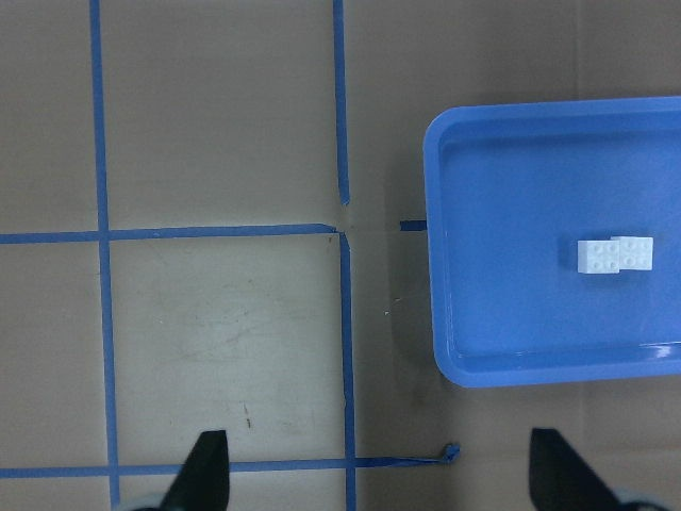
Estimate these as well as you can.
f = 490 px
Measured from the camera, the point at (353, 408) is 50.3 centimeters away.
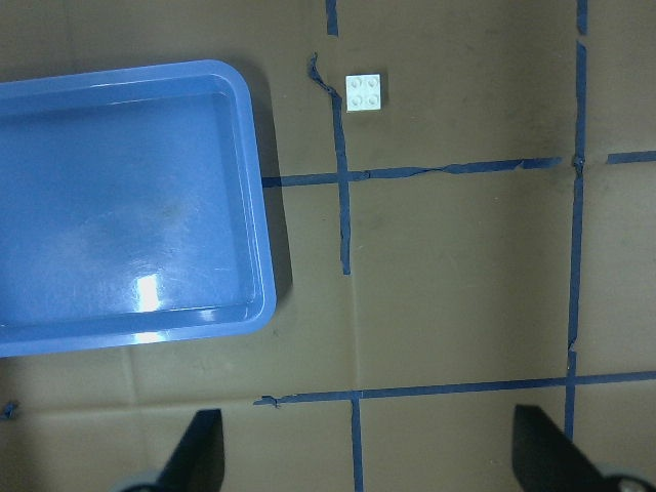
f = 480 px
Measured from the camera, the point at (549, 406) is 53.1 centimeters away.
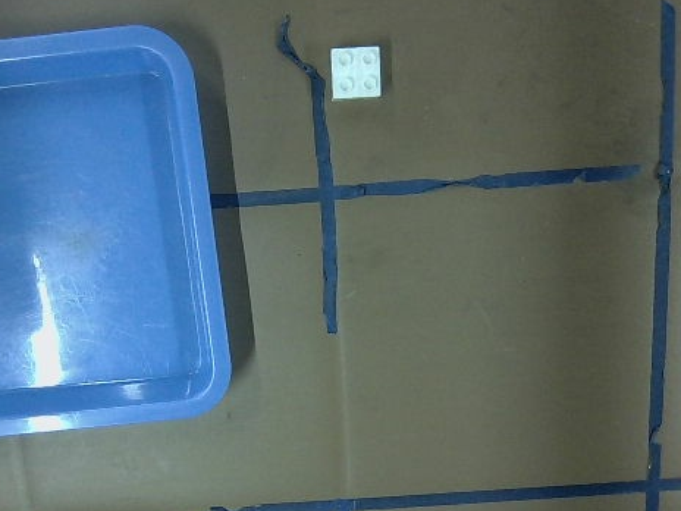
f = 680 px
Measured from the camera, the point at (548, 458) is 52.1 centimeters away.
